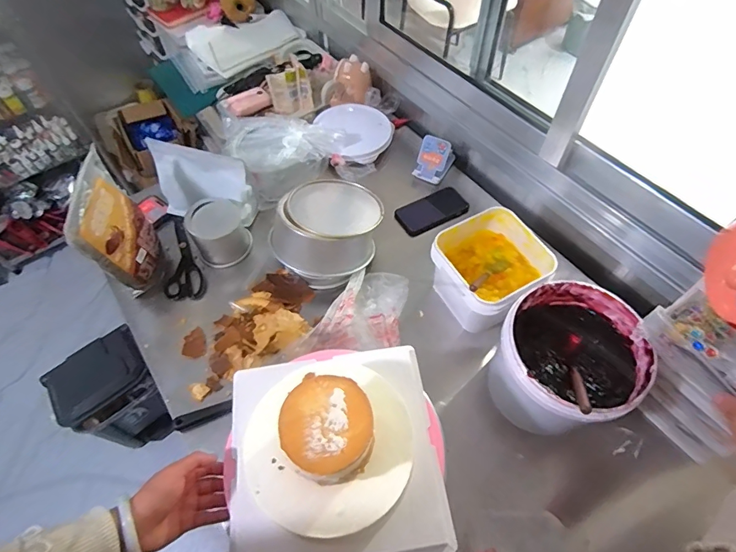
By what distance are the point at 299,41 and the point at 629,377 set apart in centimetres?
117.4

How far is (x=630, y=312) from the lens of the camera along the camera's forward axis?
638 mm

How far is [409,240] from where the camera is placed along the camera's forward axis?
928 millimetres

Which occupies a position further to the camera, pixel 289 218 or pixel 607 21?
pixel 289 218

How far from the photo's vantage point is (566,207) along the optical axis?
910 mm

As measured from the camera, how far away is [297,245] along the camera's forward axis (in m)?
0.808

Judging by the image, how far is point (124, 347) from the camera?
124.0cm

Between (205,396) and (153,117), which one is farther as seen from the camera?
(153,117)

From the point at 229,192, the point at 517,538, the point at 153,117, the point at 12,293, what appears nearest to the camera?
the point at 517,538

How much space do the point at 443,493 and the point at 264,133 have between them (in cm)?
80.7

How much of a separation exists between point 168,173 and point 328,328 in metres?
0.469

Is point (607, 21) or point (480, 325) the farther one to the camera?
point (480, 325)

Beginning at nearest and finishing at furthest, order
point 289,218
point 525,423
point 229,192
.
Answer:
point 525,423, point 289,218, point 229,192

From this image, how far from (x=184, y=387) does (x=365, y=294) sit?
1.192ft

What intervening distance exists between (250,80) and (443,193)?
656 mm

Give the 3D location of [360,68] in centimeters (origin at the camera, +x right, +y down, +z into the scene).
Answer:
(-1.8, -51.5, 107.9)

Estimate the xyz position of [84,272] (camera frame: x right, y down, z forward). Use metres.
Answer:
(-1.146, -0.013, 1.764)

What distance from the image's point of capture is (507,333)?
2.029 feet

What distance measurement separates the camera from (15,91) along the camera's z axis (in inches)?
58.13

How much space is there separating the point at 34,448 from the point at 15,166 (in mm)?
1042

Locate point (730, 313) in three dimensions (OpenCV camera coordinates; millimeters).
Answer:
(408, 42, 488)

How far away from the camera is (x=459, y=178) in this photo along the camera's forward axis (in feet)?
3.459

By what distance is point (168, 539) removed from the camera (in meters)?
0.520
